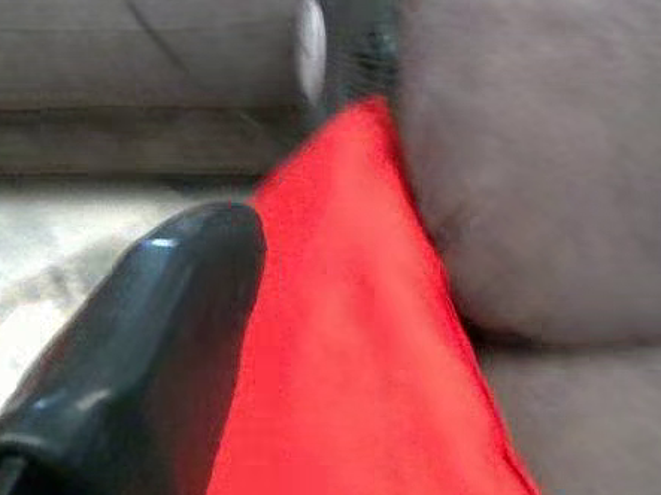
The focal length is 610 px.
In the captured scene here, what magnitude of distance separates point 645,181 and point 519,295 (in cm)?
8.1

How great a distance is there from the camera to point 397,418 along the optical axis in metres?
0.24

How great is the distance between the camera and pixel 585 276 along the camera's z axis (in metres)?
0.29

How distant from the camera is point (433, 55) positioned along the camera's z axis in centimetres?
33.8

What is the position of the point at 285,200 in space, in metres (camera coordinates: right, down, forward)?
(-0.028, -0.030, 0.393)

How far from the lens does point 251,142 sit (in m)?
0.98

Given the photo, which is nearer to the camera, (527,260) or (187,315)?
(187,315)

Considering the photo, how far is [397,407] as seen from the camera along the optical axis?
241 millimetres

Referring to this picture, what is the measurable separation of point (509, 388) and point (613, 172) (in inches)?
4.70

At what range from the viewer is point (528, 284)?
0.29 metres

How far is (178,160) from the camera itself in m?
1.01

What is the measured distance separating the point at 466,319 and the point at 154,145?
2.560ft

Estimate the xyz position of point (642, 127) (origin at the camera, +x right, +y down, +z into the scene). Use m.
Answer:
(0.152, -0.059, 0.286)

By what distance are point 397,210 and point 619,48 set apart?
14.2 centimetres

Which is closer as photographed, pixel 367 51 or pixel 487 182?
pixel 487 182

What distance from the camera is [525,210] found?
28.8 cm

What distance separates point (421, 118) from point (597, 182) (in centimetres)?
10.1

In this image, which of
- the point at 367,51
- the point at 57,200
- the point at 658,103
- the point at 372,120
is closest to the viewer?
the point at 658,103

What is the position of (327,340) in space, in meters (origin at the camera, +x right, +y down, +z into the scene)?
(-0.001, 0.042, 0.275)

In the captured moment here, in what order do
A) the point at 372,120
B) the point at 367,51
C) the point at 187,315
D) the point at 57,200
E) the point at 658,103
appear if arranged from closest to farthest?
the point at 187,315, the point at 658,103, the point at 372,120, the point at 367,51, the point at 57,200

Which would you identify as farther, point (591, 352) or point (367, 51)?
point (367, 51)

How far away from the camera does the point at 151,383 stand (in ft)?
0.21

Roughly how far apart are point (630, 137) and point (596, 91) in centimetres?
2.9
